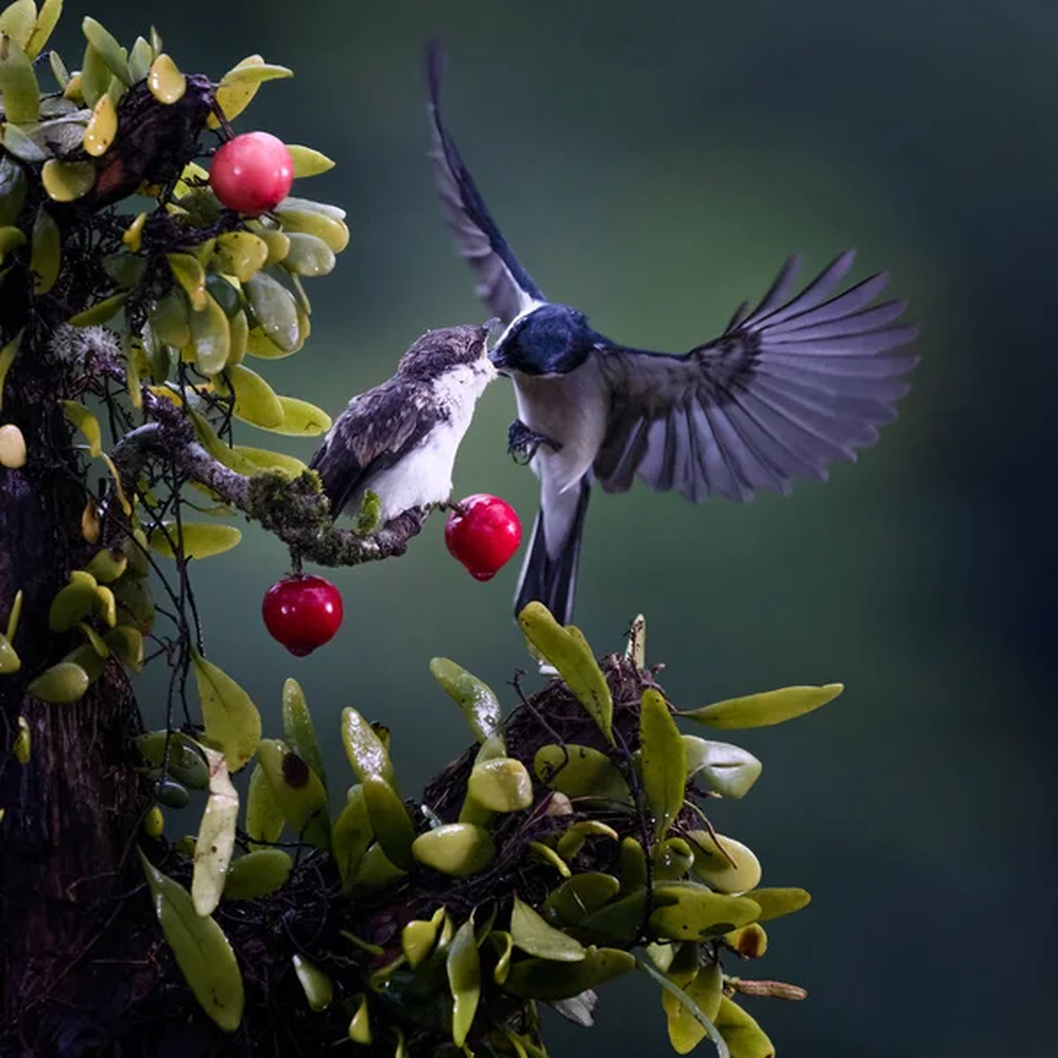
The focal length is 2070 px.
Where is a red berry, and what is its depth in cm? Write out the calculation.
Location: (484, 535)
Opposite edges: (478, 579), (487, 494)
Apparent span = sqrt((487 - 478)^2 + (579 - 494)^2) = 85 px
Physical span ≈ 2.5 cm
Depth = focal length * physical span / apparent span = 2070 * 2.5 / 85 = 60.9 cm
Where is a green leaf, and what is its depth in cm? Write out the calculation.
Location: (198, 949)
Opposite edges: (141, 852), (238, 1025)
Apparent span = sqrt((238 - 141)^2 + (1025 - 852)^2) = 198 px
Physical span ≈ 4.8 cm
Depth = focal length * physical span / apparent span = 2070 * 4.8 / 198 = 50.2 cm
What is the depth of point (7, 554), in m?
0.539
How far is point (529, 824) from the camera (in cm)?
52.8
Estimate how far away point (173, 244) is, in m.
0.533
